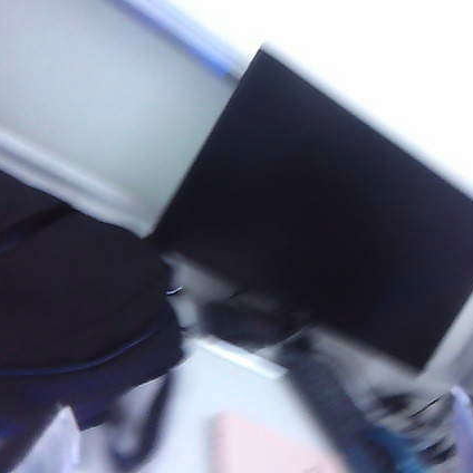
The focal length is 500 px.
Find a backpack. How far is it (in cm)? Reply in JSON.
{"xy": [45, 317], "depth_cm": 41.9}
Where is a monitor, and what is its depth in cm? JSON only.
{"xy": [322, 216], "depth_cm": 77.4}
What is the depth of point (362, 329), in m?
0.850
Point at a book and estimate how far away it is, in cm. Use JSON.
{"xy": [262, 446], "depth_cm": 53.1}
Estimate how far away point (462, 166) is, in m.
0.918
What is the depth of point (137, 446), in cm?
42.6
